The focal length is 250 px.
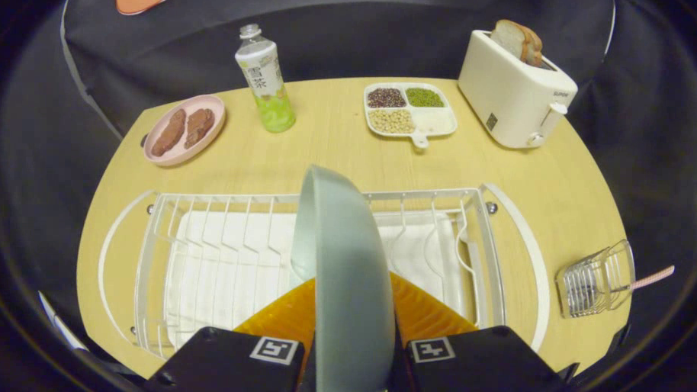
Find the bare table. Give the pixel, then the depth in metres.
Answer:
(336,143), 0.409 metres

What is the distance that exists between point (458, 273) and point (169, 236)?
0.404 metres

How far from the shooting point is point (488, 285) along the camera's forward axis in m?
0.255

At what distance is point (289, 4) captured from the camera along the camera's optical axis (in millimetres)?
358

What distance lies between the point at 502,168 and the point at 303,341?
424 millimetres

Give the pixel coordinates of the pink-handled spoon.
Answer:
(653,277)

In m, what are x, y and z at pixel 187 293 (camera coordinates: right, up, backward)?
(-0.218, -0.155, -0.253)

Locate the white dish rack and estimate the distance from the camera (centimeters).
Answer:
[168, 258], 28.3 centimeters

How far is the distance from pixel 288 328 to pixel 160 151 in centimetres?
53.4

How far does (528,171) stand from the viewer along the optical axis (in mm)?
359

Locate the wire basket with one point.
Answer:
[592, 281]

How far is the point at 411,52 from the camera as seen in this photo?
0.489 meters

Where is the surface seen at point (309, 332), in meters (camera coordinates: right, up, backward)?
(-0.016, -0.062, -0.082)

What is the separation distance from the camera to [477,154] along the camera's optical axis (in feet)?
1.265

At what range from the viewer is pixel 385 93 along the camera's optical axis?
1.527 feet

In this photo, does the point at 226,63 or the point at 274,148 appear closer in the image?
the point at 274,148

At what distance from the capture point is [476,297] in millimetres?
237

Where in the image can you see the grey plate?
[344, 281]

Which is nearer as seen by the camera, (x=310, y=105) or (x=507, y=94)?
(x=507, y=94)

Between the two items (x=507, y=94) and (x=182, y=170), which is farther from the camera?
(x=182, y=170)

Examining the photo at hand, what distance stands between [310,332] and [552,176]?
1.630 feet

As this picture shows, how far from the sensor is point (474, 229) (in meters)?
0.305
